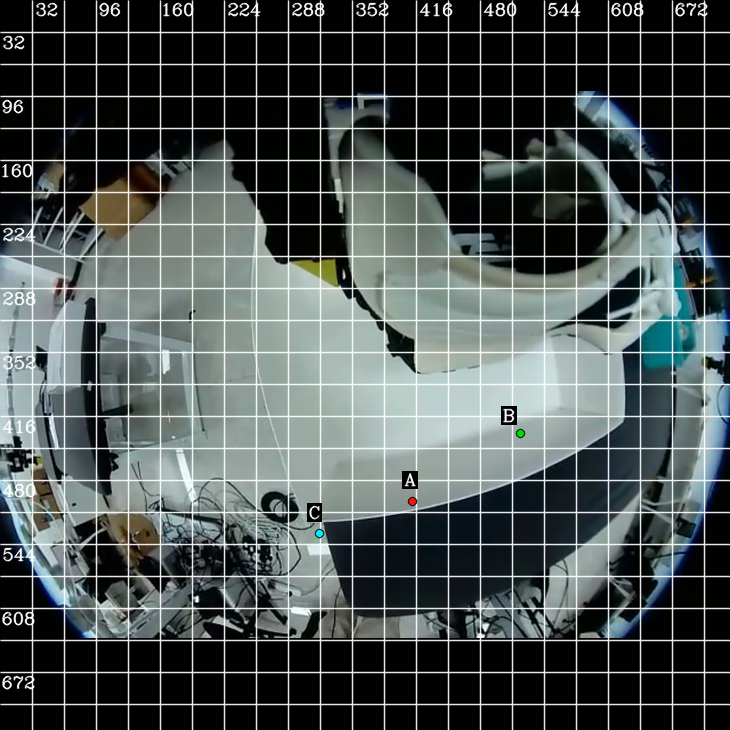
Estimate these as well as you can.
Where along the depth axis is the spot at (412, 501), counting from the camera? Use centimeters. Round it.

18

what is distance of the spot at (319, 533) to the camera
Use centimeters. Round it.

106

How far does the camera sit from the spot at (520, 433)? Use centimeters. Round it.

25

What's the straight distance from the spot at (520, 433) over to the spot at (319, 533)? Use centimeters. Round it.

121

